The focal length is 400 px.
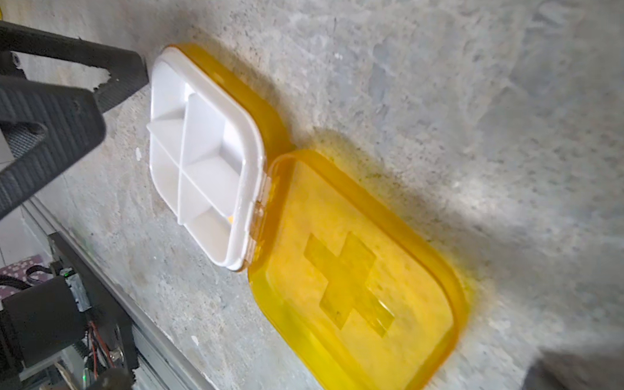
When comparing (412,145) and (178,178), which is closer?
(412,145)

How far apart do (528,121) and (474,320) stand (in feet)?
0.16

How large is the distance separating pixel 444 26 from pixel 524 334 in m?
0.07

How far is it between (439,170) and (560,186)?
26 millimetres

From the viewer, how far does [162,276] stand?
26.4 cm

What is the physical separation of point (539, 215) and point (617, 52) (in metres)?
0.03

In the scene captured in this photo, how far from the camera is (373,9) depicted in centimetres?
9.6

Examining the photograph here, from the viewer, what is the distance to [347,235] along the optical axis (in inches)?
4.77

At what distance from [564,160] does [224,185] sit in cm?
11.1

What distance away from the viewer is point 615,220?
0.243 feet

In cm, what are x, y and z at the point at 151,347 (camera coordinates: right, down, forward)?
(-12.4, 10.9, 32.2)

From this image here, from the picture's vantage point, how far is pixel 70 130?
127mm

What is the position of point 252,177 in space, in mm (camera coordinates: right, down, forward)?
(-20, -6, 133)

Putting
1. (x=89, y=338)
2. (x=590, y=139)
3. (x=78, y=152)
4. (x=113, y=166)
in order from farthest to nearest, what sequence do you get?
1. (x=89, y=338)
2. (x=113, y=166)
3. (x=78, y=152)
4. (x=590, y=139)

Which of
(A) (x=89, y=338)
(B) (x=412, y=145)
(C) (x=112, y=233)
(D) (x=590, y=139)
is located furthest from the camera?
(A) (x=89, y=338)

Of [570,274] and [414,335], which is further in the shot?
[414,335]

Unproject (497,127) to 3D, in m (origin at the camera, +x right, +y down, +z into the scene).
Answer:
(0.040, -0.014, 0.084)

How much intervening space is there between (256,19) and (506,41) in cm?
8.0

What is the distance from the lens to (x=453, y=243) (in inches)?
3.95

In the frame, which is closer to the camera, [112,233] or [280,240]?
[280,240]

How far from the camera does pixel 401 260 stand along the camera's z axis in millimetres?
109

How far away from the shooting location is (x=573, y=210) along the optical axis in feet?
0.26

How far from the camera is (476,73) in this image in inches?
3.27
